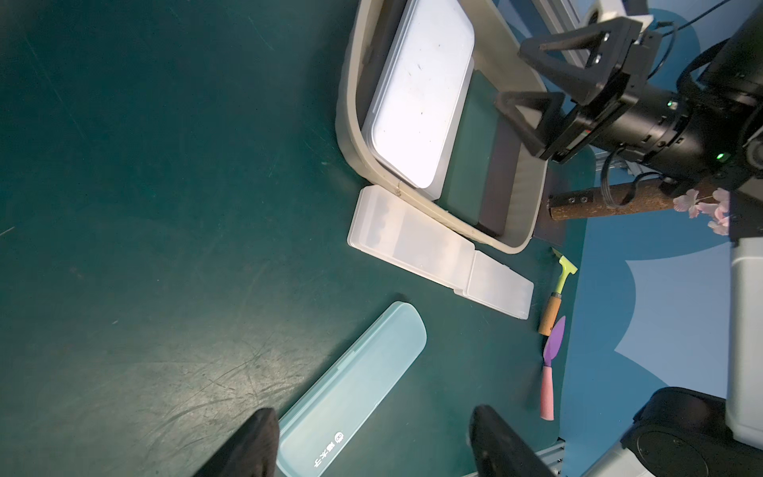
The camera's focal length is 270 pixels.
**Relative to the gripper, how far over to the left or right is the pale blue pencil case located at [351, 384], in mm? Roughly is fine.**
Left 29 millimeters.

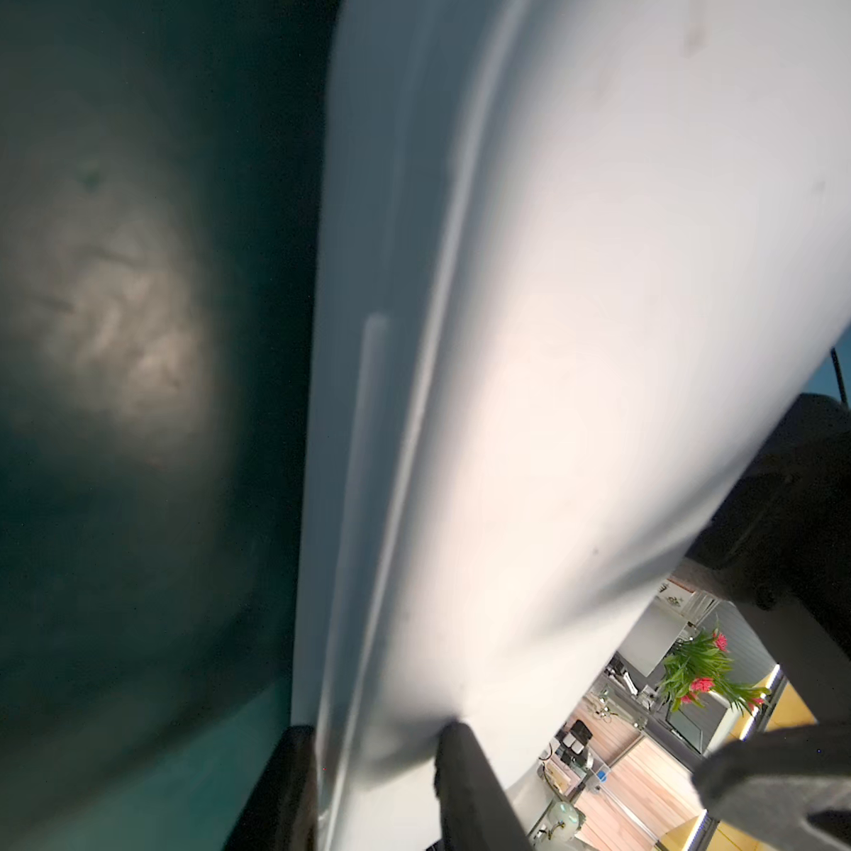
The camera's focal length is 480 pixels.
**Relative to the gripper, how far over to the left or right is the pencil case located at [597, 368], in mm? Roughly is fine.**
Right 24 millimeters.

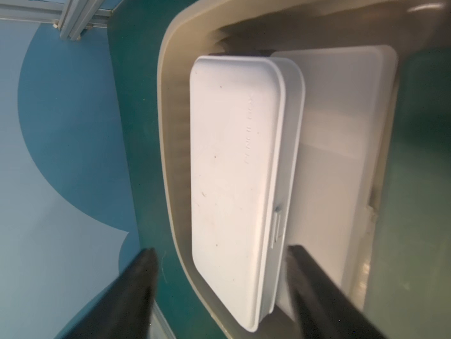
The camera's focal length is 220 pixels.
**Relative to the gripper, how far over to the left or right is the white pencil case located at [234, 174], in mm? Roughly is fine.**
Right 9 millimeters.

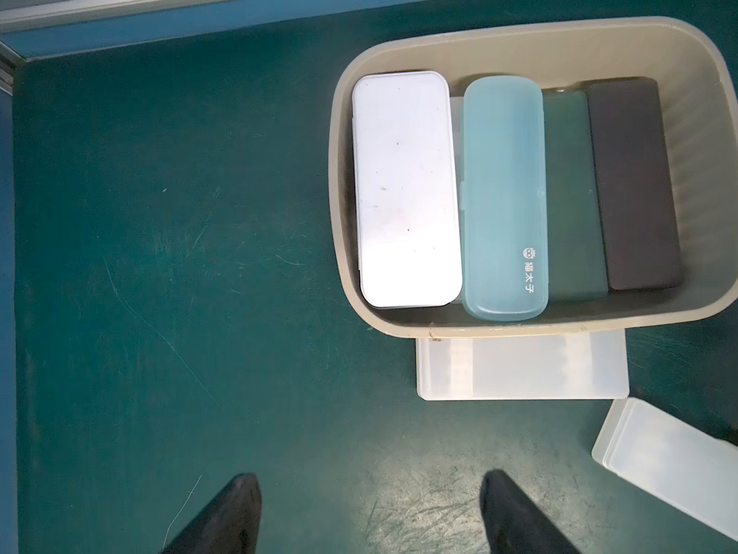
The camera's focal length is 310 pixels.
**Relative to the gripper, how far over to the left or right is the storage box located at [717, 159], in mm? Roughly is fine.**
Right 300 millimeters.

